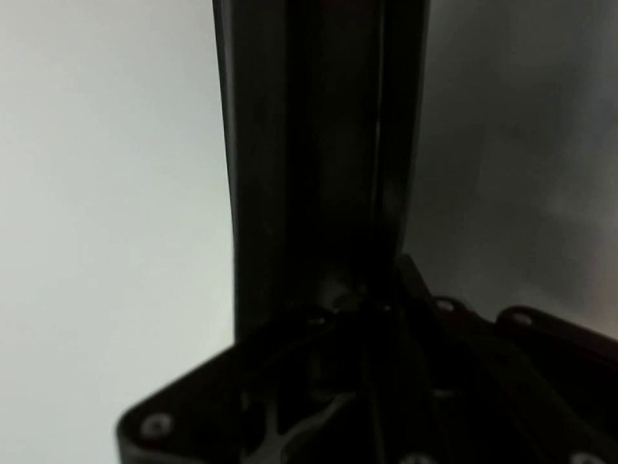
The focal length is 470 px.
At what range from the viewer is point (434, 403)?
3.33 inches

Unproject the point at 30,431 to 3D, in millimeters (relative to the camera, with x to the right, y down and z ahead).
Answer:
(-438, 314, 732)

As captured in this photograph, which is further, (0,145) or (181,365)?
(181,365)

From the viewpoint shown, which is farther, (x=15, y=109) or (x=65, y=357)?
(x=65, y=357)

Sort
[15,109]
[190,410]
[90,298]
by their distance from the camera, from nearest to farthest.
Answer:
[190,410], [15,109], [90,298]

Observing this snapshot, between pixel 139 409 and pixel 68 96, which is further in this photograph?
pixel 68 96

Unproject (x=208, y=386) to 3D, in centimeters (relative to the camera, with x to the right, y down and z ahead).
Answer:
(-2.0, 3.1, 9.4)

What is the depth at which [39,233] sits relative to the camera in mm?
637

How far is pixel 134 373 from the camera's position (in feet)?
2.405

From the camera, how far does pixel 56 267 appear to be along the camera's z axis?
0.655 m

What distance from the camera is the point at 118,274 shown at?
0.677m

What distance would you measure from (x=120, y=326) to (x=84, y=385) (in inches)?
4.60

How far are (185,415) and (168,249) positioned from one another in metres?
0.624

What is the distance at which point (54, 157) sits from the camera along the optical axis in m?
0.613

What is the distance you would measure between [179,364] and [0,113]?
43.3cm

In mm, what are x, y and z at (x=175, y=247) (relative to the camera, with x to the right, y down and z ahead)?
(-196, 23, 685)

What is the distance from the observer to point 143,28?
0.593 meters

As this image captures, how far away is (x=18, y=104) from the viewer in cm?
58.7

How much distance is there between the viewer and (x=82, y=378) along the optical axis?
0.718 m

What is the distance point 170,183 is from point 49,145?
0.518ft

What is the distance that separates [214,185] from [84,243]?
19.7 centimetres

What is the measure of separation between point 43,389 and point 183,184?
38.8 centimetres

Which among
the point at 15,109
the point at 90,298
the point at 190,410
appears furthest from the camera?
the point at 90,298
